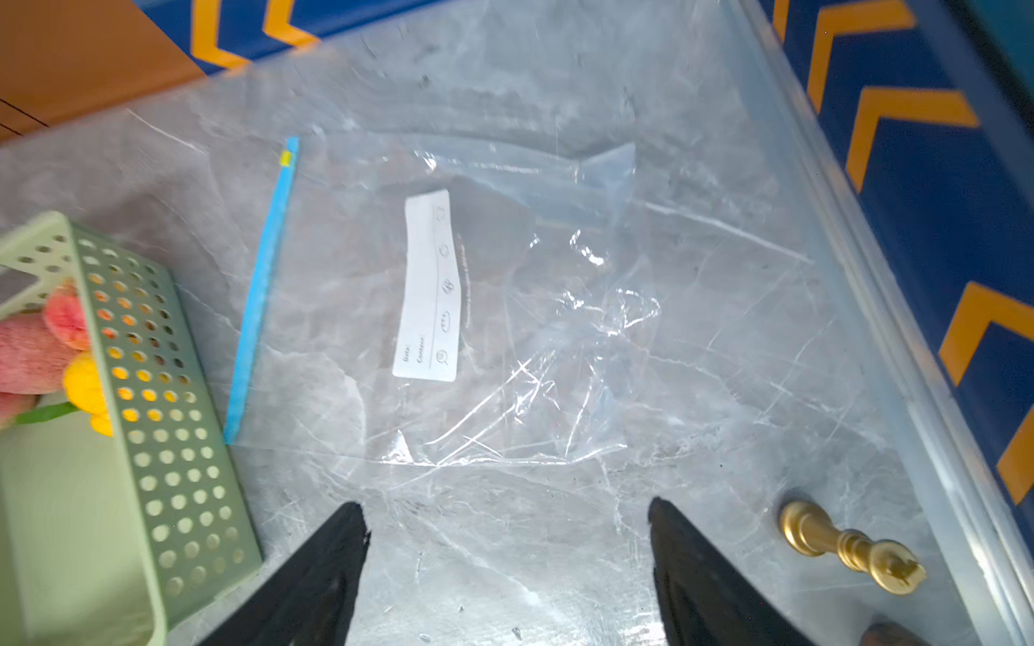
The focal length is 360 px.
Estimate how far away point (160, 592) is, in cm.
19.9
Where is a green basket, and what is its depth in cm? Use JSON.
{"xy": [91, 499], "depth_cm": 29.8}
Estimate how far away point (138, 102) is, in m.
0.397
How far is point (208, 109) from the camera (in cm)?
37.8
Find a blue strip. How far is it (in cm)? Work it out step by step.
Pixel: (278, 209)
Opposite edges: (227, 443), (291, 138)
Size in the image = sqrt((291 - 227)^2 + (443 - 138)^2) = 312 px
True size ≈ 26.4 cm
Depth = focal length * true size / size in the image = 360 * 26.4 / 312 = 30.5 cm
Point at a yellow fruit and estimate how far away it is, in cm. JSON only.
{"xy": [84, 388], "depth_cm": 25.3}
